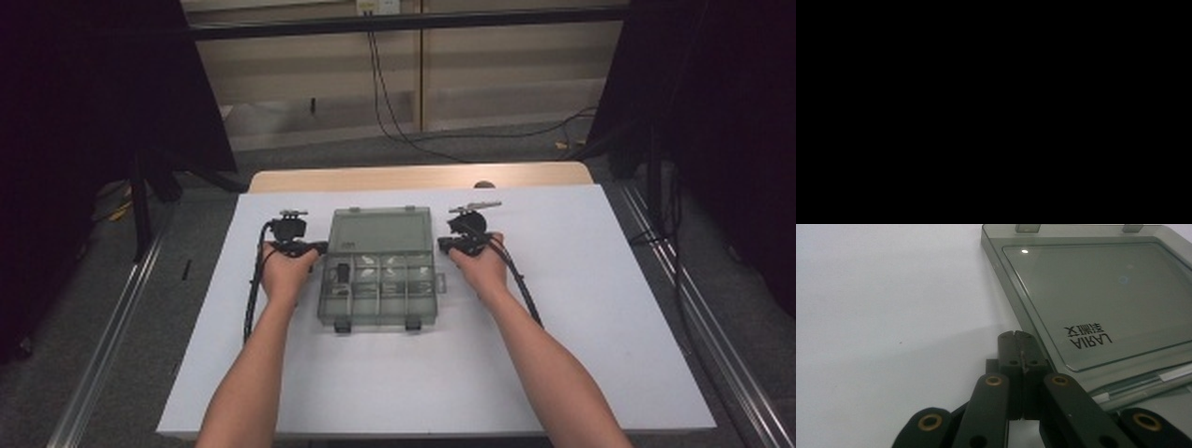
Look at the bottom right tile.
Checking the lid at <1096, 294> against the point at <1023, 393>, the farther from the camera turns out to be the lid at <1096, 294>.
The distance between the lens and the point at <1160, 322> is 156mm.
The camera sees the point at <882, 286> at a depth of 120mm.
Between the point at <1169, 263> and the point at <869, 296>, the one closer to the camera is the point at <869, 296>.
